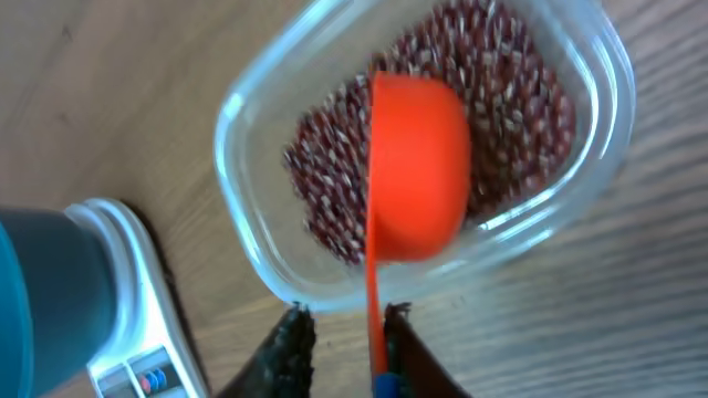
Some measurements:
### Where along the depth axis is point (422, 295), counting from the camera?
20.6cm.

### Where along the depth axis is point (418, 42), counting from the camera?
16.4cm.

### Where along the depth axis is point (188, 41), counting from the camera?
30.0cm.

